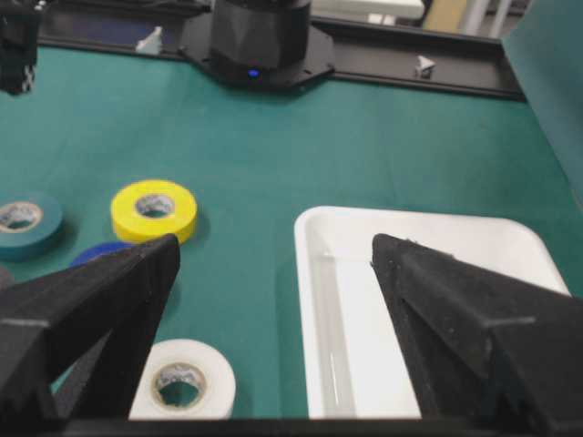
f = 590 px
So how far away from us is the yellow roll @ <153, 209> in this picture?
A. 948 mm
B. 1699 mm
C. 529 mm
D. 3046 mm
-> C
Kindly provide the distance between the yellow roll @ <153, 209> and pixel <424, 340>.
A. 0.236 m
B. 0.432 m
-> B
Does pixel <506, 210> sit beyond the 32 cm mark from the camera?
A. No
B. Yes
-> B
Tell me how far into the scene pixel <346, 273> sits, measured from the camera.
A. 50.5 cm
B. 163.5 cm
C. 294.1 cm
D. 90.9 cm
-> A
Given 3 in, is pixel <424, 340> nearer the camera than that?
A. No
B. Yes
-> A
